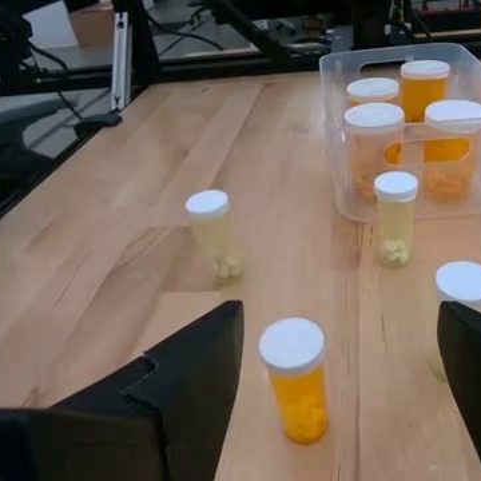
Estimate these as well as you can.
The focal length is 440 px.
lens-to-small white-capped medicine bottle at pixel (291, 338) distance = 0.166 meters
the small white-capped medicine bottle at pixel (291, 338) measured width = 0.020 meters
